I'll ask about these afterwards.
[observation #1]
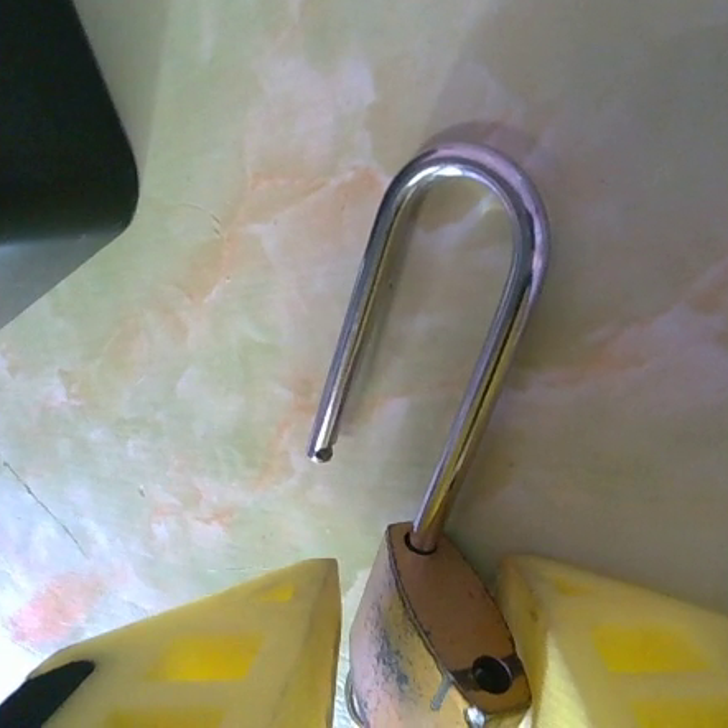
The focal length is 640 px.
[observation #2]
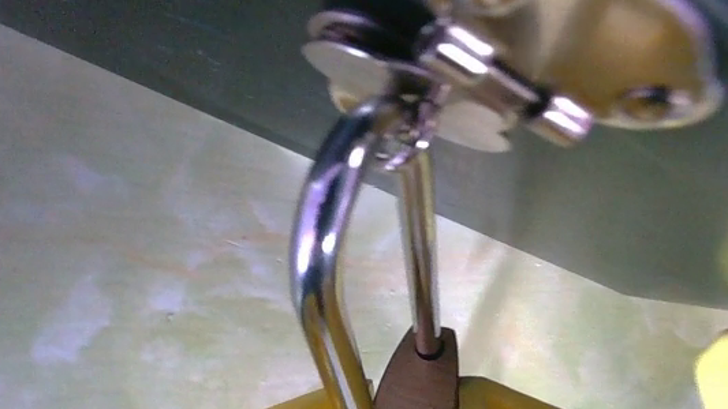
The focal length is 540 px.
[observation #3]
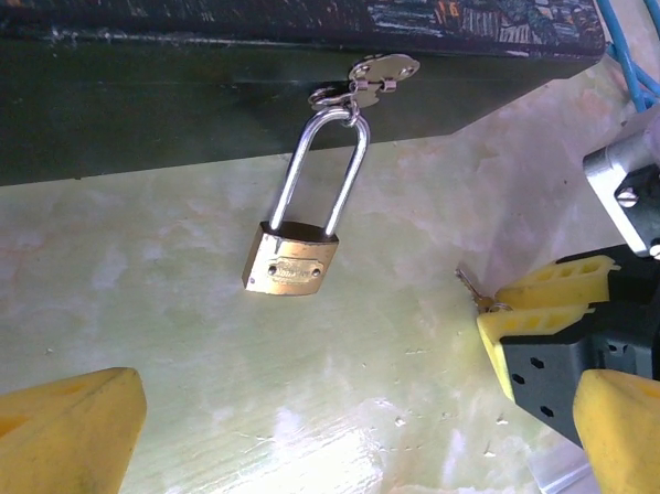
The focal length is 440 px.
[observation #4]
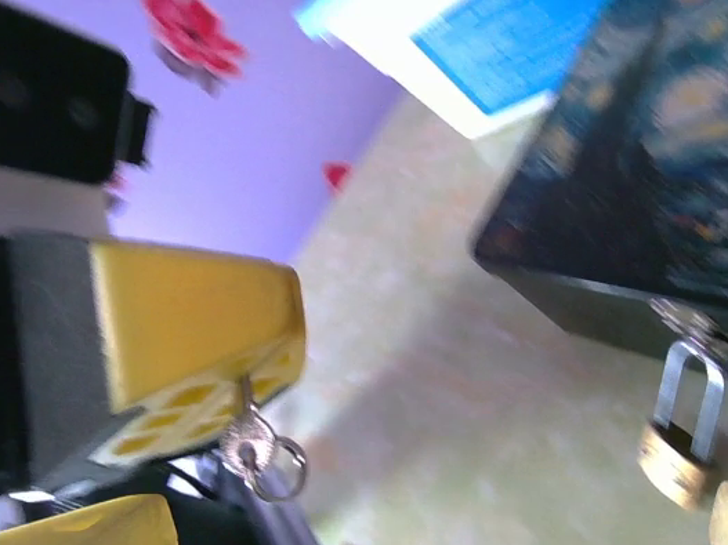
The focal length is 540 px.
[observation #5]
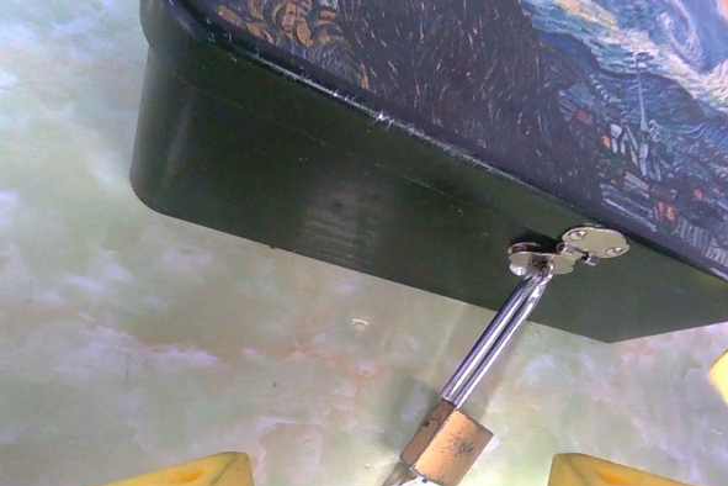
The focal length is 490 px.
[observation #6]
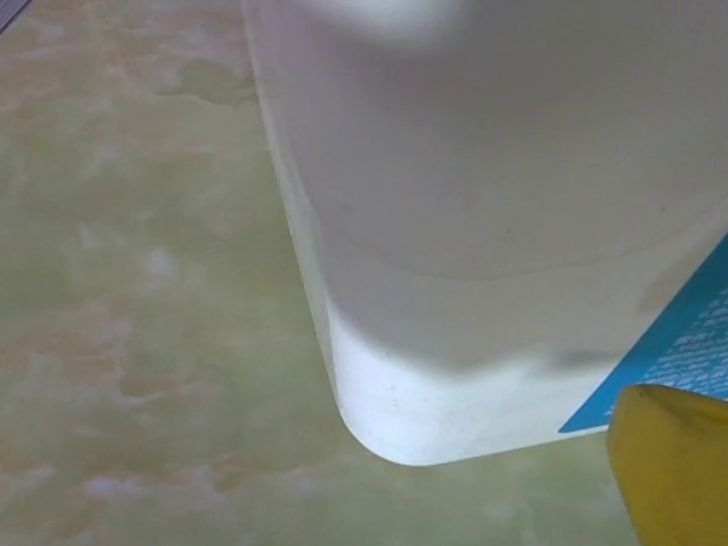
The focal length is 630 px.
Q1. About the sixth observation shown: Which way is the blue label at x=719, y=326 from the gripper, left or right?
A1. right

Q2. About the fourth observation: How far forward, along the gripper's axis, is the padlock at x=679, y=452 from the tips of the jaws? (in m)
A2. 0.102

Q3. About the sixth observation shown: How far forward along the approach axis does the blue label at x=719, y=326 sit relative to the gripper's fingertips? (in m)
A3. 0.016

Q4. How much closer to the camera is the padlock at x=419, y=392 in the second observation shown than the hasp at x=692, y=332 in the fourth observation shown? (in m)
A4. 0.115

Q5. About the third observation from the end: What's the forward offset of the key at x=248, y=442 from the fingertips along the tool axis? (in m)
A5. 0.029

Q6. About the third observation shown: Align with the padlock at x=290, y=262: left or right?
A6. left

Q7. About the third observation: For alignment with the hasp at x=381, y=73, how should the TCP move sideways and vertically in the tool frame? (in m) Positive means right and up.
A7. [0.006, 0.052]

